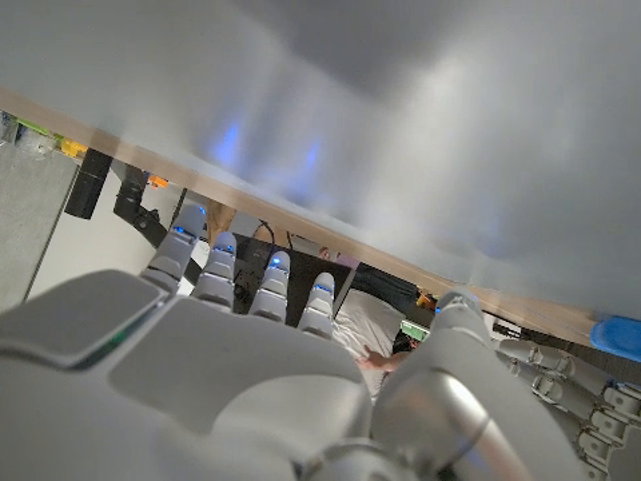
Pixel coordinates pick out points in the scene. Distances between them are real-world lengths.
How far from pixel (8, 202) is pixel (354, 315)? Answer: 5.1 feet
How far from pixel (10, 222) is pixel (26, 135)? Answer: 2.2 feet
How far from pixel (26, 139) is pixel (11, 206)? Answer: 1.9 feet
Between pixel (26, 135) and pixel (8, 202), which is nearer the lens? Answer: pixel (26, 135)
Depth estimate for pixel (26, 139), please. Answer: 3.1 feet
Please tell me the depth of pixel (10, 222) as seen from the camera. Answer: 4.4 feet
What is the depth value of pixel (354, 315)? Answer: 4.4 feet
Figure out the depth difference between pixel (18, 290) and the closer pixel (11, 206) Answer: 1.0 feet
